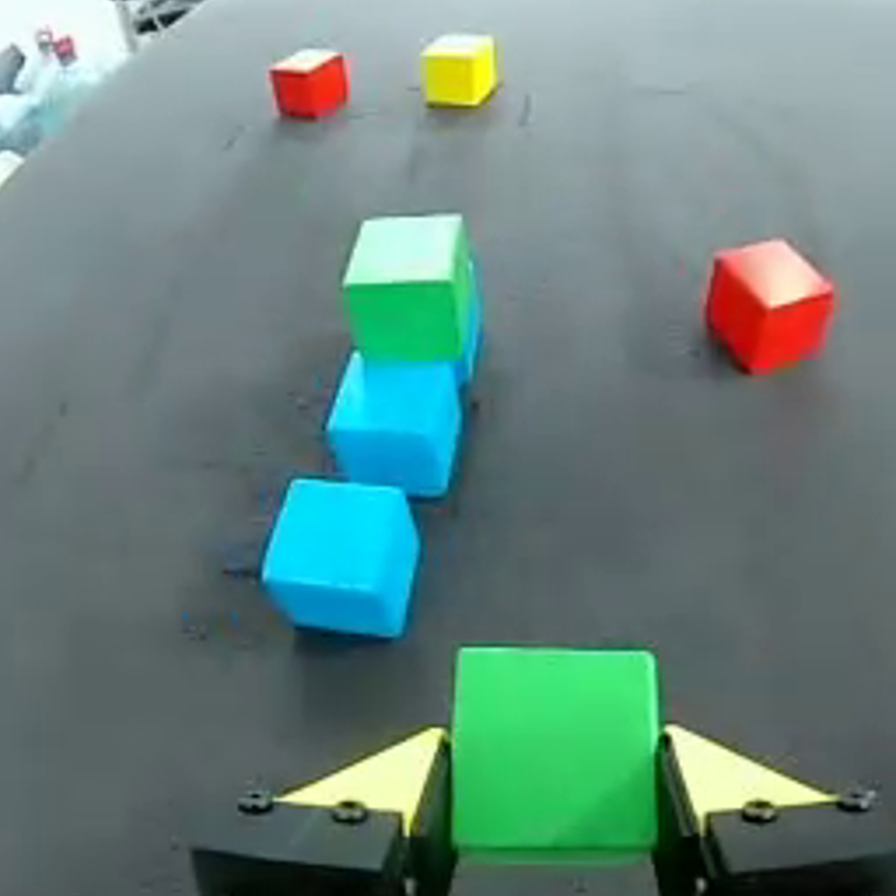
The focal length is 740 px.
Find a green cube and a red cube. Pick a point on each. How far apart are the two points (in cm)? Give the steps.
Green cube: at (554, 726), depth ≈ 10.2 cm
Red cube: at (771, 302), depth ≈ 22.1 cm
Gap across the image ≈ 11.1 cm
Depth gap = 22.1 − 10.2 = 11.9 cm
Straight-line distance = √(gap across the image² + depth gap²) = √(11.1² + 11.9²) = 16.3 cm
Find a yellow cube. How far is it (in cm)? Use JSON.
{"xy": [460, 61], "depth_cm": 34.2}
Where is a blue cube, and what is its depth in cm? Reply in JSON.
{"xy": [344, 547], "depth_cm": 17.3}
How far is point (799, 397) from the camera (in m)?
0.24
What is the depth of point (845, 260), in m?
0.28
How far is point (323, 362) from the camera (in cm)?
25.0
